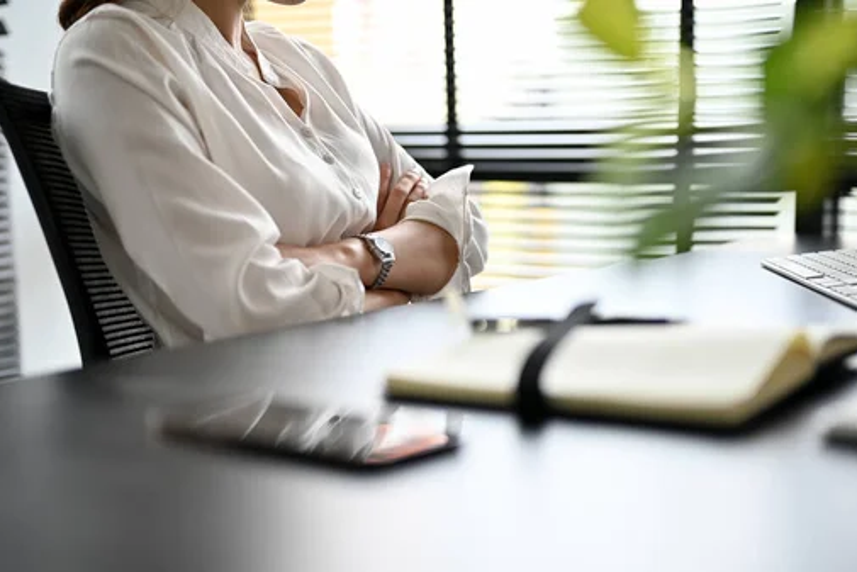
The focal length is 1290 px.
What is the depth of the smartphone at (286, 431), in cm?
80.1
